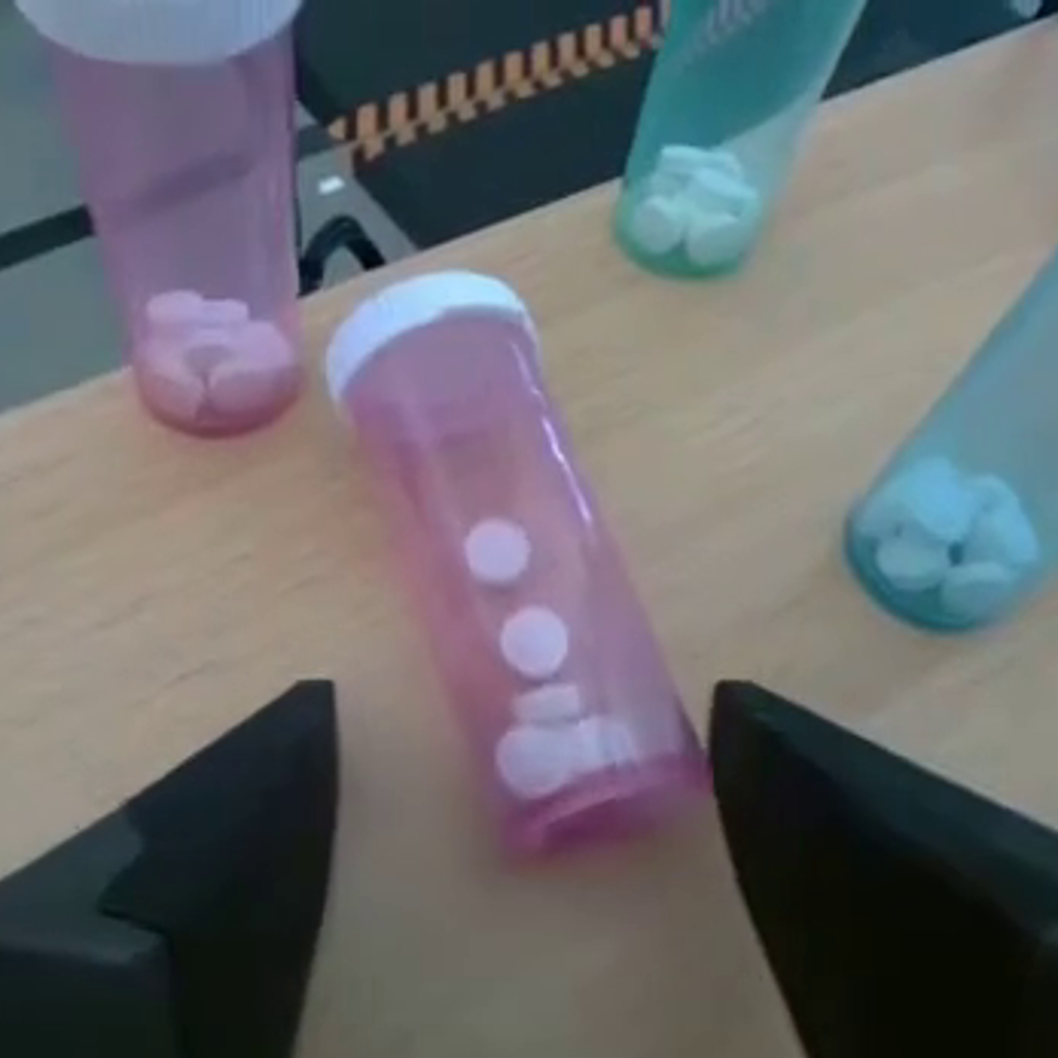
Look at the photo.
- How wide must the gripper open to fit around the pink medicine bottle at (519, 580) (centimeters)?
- roughly 2.4 cm
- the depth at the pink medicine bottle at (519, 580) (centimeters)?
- It's roughly 10.8 cm from the lens.
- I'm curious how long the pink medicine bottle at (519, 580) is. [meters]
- close to 0.067 m
